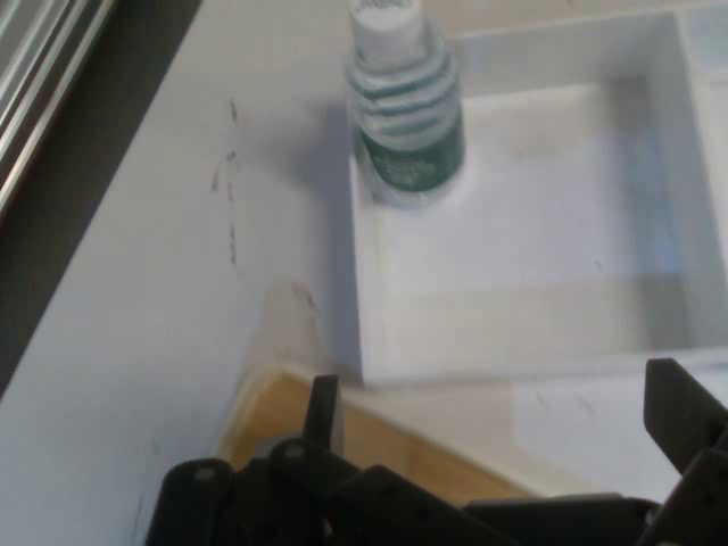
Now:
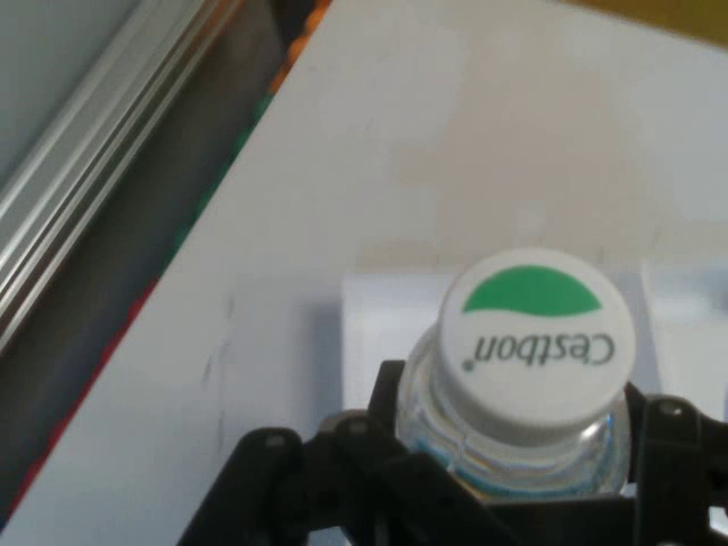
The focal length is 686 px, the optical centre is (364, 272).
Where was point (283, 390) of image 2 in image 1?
[296, 202]
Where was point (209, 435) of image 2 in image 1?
[222, 250]
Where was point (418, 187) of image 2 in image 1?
out of view
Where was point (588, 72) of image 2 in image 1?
out of view
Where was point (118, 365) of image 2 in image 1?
[123, 186]
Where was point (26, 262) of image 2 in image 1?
[23, 94]
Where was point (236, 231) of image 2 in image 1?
[234, 37]
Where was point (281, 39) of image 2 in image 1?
out of view
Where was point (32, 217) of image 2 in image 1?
[24, 46]
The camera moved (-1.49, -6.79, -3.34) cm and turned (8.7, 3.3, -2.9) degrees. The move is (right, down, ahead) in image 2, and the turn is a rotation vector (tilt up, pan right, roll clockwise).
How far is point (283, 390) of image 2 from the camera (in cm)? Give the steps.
In image 1: (296, 202)
Lens distortion: small
Without the rotation = (296, 202) rotated by (-8.7, -3.3, 2.9) degrees = (257, 302)
Shift in y = 302 - 390 = -88 px
Pixels from centre = 302 - 272 = 30 px
Depth = (focal length * move down - pixels from centre * move ahead) / shift = (686 * (-6.79) - 30 * (-3.34)) / (-88) = (-4657.94 - (-100.2)) / (-88) = -4557.74 / (-88) = 51.8 cm
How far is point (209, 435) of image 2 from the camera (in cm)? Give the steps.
In image 1: (222, 250)
Lens distortion: small
Without the rotation = (222, 250) rotated by (-8.7, -3.3, 2.9) degrees = (178, 347)
Shift in y = 347 - 435 = -88 px
Pixels from centre = 347 - 272 = 75 px
Depth = (focal length * move down - pixels from centre * move ahead) / shift = (686 * (-6.79) - 75 * (-3.34)) / (-88) = (-4657.94 - (-250.5)) / (-88) = -4407.44 / (-88) = 50.1 cm
